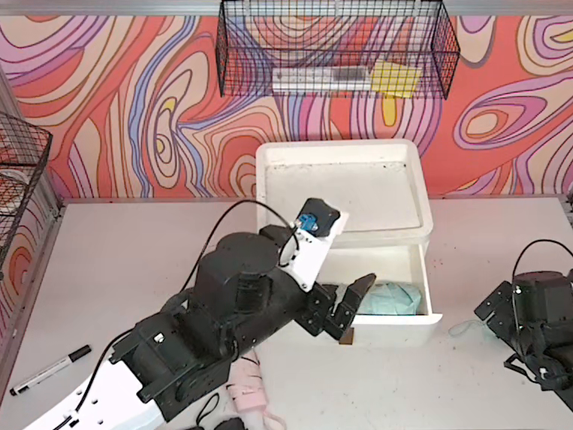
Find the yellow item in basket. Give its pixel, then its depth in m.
(393, 78), 0.924 m
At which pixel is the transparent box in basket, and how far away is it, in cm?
(337, 78), 83.8 cm
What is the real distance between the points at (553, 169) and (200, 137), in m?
0.777
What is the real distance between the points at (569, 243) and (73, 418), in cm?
105.9
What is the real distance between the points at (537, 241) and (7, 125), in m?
0.785
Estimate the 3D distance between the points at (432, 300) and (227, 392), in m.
0.373
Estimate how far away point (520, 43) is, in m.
0.996
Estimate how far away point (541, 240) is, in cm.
68.9
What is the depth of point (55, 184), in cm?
122.2
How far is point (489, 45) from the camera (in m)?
1.001
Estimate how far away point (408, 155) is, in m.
0.930
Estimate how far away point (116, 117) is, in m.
1.107
